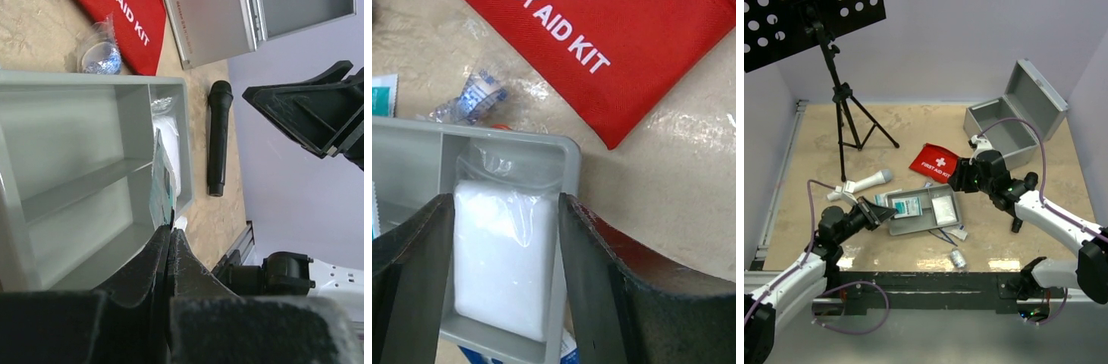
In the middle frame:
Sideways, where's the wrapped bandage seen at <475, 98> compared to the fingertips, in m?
0.021 m left
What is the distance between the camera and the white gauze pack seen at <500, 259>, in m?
roughly 0.242 m
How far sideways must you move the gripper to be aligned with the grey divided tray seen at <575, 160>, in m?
0.037 m right
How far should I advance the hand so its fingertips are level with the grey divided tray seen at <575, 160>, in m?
roughly 0.051 m
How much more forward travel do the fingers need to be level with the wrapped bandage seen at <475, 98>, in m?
roughly 0.119 m
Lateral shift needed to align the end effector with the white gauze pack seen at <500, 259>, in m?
0.003 m left
